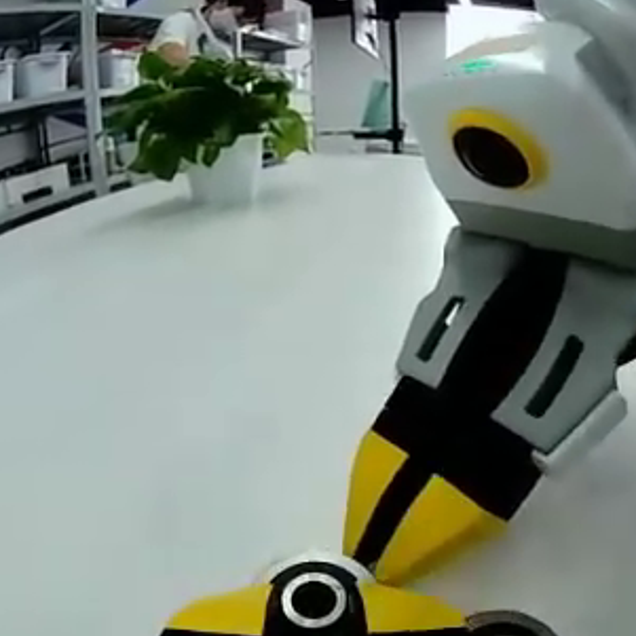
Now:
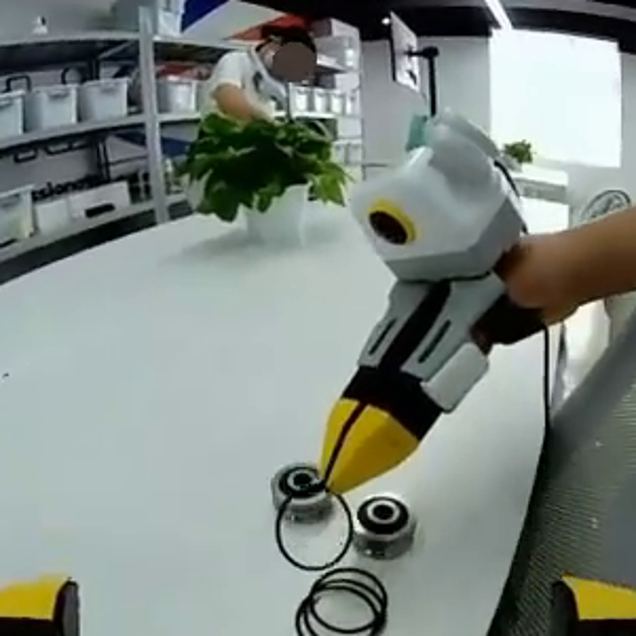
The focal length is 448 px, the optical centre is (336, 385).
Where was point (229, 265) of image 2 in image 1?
[170, 228]
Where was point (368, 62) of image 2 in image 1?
[321, 37]
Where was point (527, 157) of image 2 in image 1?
hidden
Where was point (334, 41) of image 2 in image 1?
[286, 16]
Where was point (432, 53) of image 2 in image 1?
[393, 17]
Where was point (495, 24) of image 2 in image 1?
out of view
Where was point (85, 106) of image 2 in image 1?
[22, 82]
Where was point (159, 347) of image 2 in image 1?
[64, 333]
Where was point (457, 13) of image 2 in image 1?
out of view
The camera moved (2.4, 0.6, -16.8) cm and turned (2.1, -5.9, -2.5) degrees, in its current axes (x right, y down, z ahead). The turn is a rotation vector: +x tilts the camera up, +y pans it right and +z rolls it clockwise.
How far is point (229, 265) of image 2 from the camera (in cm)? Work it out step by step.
In image 1: (170, 228)
Lens distortion: too large to triangulate
Depth ~ 81.0 cm
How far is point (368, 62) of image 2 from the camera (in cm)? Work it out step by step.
In image 1: (321, 37)
Lens distortion: too large to triangulate
Depth ~ 491.6 cm
